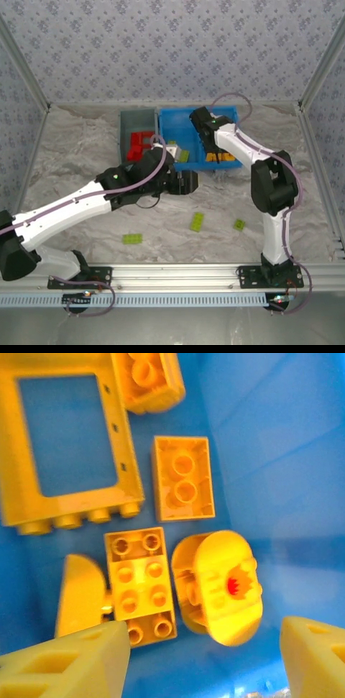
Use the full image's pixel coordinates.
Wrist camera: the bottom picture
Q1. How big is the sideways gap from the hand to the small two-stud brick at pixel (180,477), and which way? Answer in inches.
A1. 0.5 in left

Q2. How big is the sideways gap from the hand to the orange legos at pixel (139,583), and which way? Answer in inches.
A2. 1.4 in left

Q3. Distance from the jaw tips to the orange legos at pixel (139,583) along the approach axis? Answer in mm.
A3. ~55 mm

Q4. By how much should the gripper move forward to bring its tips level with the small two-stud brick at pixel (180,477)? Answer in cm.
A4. ~9.0 cm

